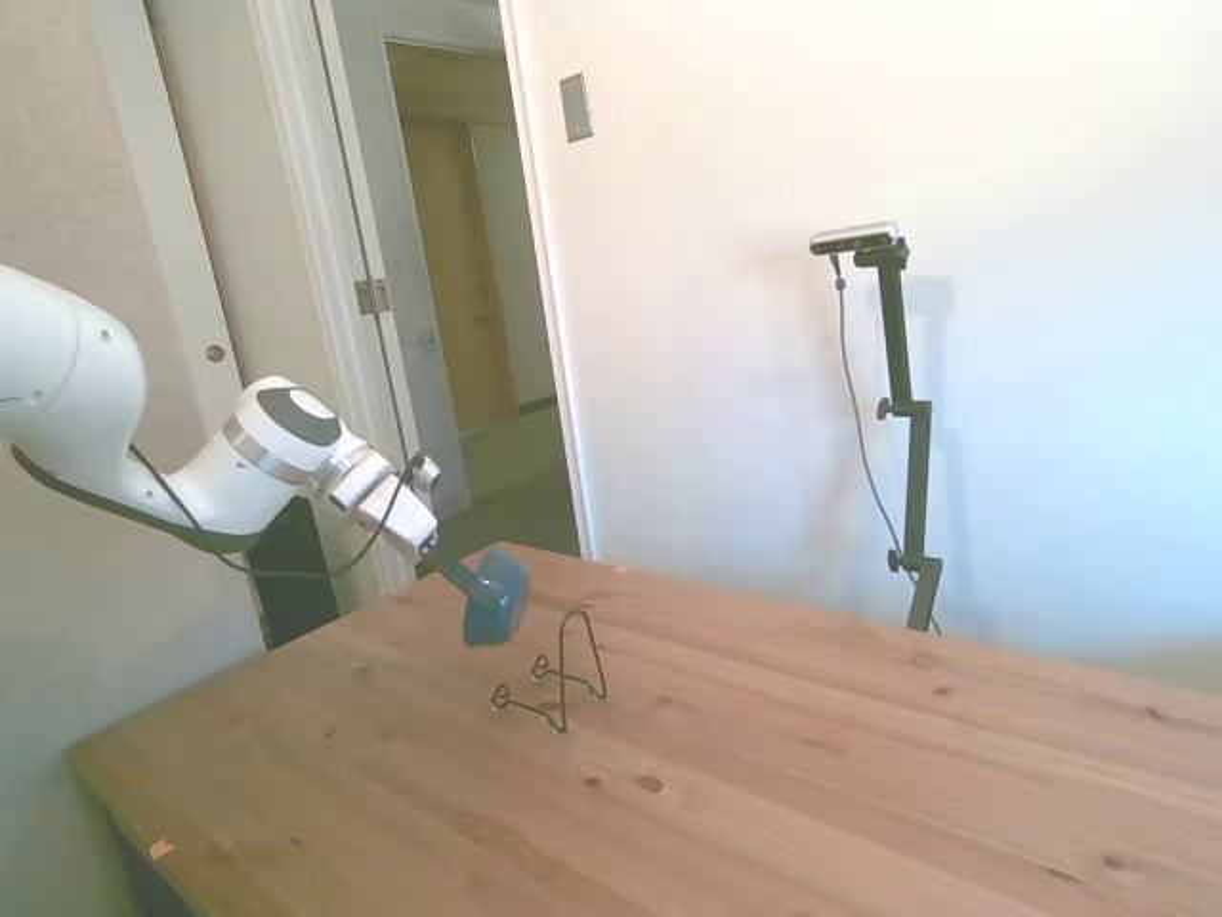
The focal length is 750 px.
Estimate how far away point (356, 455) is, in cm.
82.3
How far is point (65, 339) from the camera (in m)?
0.499
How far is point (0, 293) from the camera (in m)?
0.466
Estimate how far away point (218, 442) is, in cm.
72.7
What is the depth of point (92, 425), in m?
0.538
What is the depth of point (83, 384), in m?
0.513
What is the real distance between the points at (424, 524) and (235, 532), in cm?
18.1
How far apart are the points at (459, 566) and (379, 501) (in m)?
0.131
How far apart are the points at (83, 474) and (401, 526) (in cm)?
27.2
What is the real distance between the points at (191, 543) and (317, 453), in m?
0.142
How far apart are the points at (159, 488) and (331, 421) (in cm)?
16.6
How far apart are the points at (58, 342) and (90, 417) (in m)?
0.061
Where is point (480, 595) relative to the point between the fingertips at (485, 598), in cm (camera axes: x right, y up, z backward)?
-0.5, 0.6, 0.9
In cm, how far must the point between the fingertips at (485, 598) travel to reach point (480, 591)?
1.4
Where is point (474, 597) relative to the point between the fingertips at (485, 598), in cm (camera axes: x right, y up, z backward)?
-1.1, 0.4, 1.1
